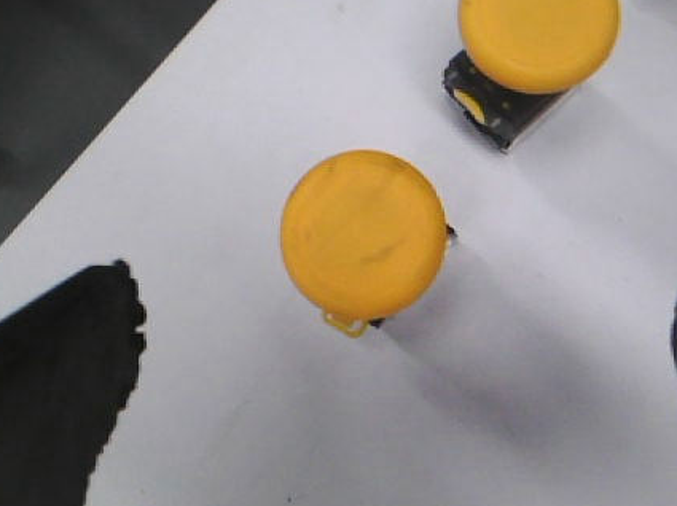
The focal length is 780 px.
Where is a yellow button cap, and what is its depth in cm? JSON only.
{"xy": [363, 228], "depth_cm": 17.4}
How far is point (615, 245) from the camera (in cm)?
24.5
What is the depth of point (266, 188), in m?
0.253
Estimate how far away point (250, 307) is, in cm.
24.5
